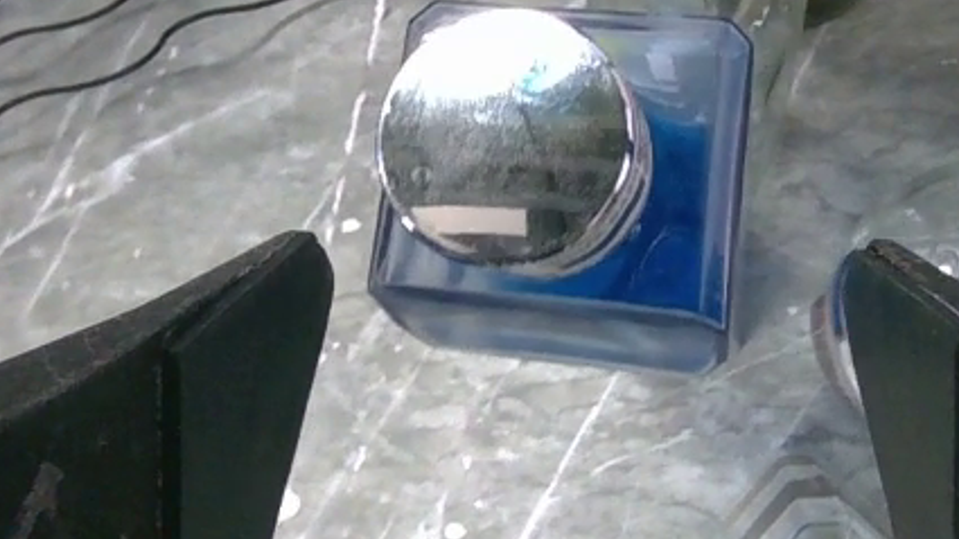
Q: Is the blue bottle at (560, 118) less than 0.02 meters from where the fingers end? Return JSON.
A: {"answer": false}
